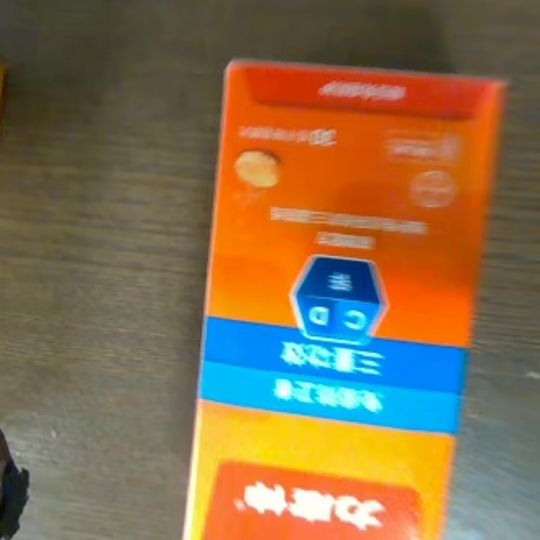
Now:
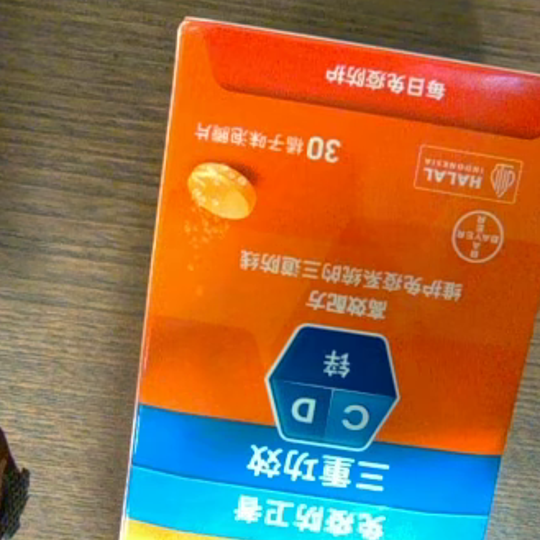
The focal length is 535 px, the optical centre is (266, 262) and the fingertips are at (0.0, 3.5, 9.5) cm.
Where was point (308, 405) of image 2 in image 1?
[322, 312]
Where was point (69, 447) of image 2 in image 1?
[154, 378]
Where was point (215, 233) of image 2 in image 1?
[254, 197]
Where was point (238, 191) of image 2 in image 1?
[269, 168]
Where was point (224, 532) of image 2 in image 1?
[268, 406]
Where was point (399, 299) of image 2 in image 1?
[381, 235]
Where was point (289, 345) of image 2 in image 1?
[306, 270]
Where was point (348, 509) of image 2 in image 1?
[356, 388]
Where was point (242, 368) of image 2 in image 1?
[274, 287]
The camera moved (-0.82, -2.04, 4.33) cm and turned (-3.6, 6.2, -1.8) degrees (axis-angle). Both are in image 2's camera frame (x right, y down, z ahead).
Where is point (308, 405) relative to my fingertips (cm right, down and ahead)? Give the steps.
Match in image 1: (322, 312)
Lens distortion: small
Corrected for the turn = (322, 312) rotated by (3.6, -6.2, 1.8) degrees = (263, 279)
Parallax in y = 279 - 405 = -126 px
Pixels from centre = 279 - 262 = 17 px
Depth = (focal length * move down - pixels from centre * move ahead) / parallax = (535 * (-2.04) - 17 * 4.33) / (-126) = (-1091.4 - 73.61) / (-126) = -1165.01 / (-126) = 9.2 cm
Right of the camera = (x - centre x) * depth / focal length = (308 - 266) * 9.2 / 535 = 0.7 cm
Down from the camera = (y - centre y) * depth / focal length = (405 - 262) * 9.2 / 535 = 2.5 cm
From the fingertips = (right, down, depth) - fingertips = (0.7, 2.5, 9.2) - (0.0, 3.5, 9.5) = (0.7, -1.0, -0.3) cm
Between the fingers? maybe
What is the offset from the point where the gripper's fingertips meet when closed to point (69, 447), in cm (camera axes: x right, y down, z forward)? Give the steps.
Match in image 1: (154, 378)
Lens distortion: small
Corrected for the turn = (154, 378) rotated by (3.6, -6.2, 1.8) degrees = (90, 342)
Parallax in y = 342 - 447 = -105 px
Pixels from centre = 342 - 262 = 80 px
Depth = (focal length * move down - pixels from centre * move ahead) / parallax = (535 * (-2.04) - 80 * 4.33) / (-105) = (-1091.4 - 346.4) / (-105) = -1437.8 / (-105) = 13.7 cm
Right of the camera = (x - centre x) * depth / focal length = (69 - 266) * 13.7 / 535 = -5.0 cm
Down from the camera = (y - centre y) * depth / focal length = (447 - 262) * 13.7 / 535 = 4.7 cm
From the fingertips = (right, down, depth) - fingertips = (-5.0, 4.7, 13.7) - (0.0, 3.5, 9.5) = (-5.0, 1.2, 4.2) cm
Between the fingers? no
